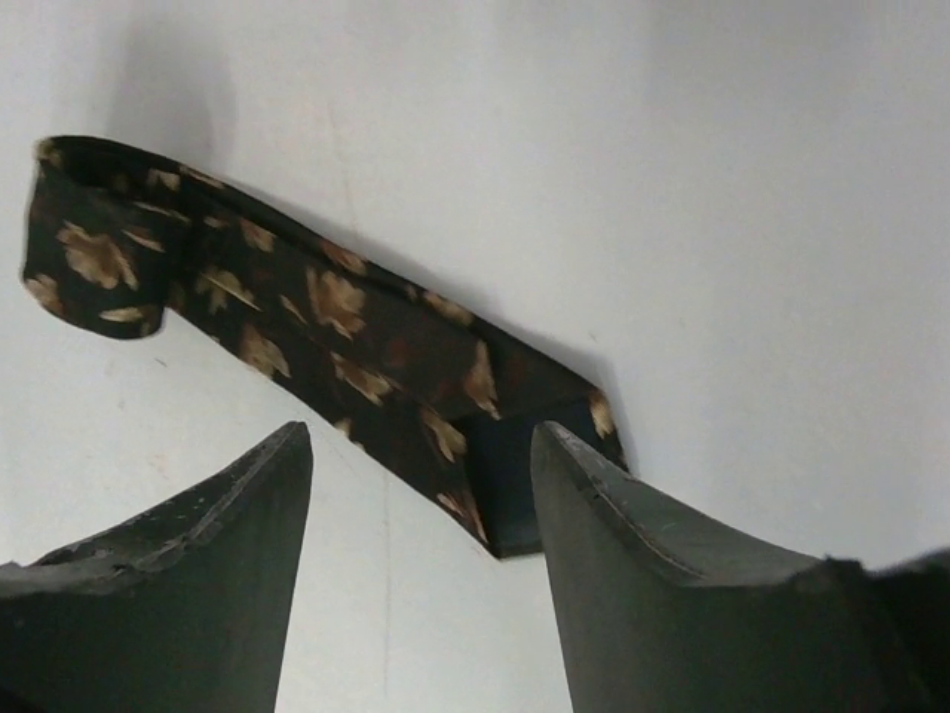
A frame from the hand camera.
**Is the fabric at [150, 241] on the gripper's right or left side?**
left

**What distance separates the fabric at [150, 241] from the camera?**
24.6 cm

